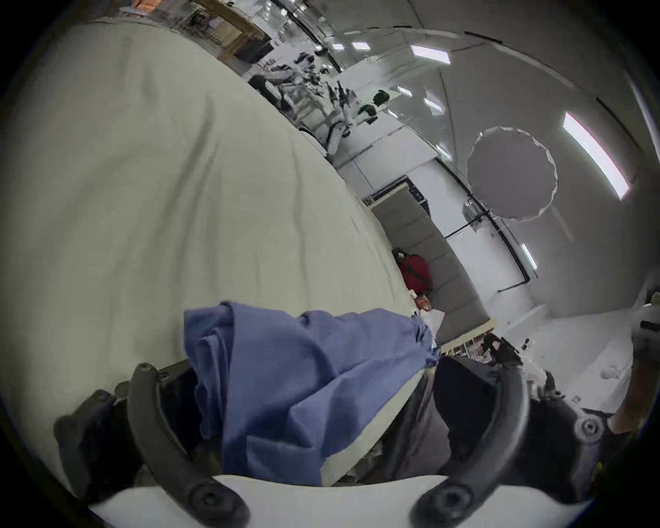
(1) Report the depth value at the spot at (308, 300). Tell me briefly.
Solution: Seen from the camera, the spot at (308, 300) lies at a depth of 7.5 in.
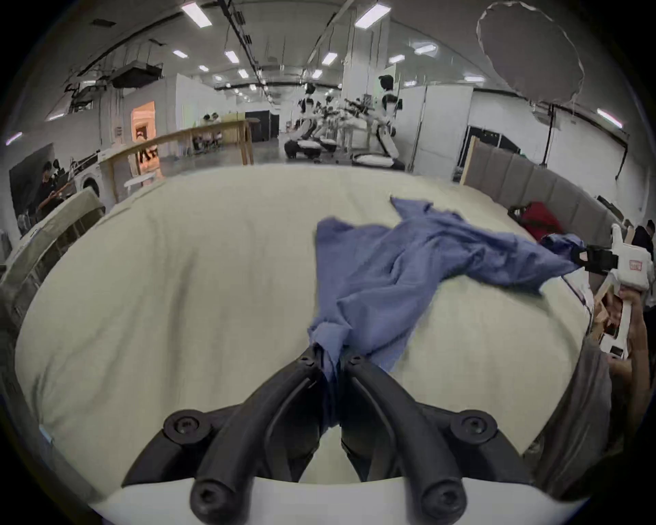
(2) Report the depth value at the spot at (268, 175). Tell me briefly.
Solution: Seen from the camera, the spot at (268, 175) lies at a depth of 25.7 in.
